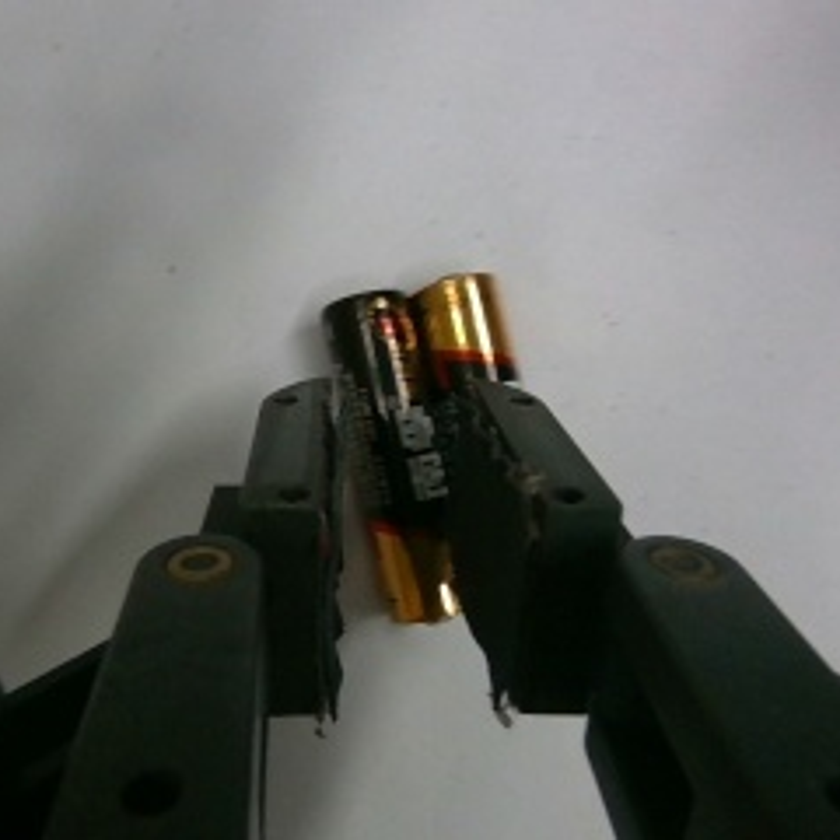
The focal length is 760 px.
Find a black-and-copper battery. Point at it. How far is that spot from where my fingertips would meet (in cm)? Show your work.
Where the fingertips would meet: at (394, 464), depth: about 11.2 cm
Black-and-copper battery: at (390, 435), depth: about 9.7 cm
Forward = object depth - fingertip depth = 9.7 - 11.2 = -1.5 cm
Right of the fingertips: about -0.2 cm
Down from the fingertips: about -0.5 cm
Total distance = sqrt(forward^2 + right^2 + down^2) = sqrt((-1.5)^2 + (-0.2)^2 + (-0.5)^2) = 1.6 cm
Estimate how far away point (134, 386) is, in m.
0.120
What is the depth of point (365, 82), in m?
0.129
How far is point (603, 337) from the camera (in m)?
0.130
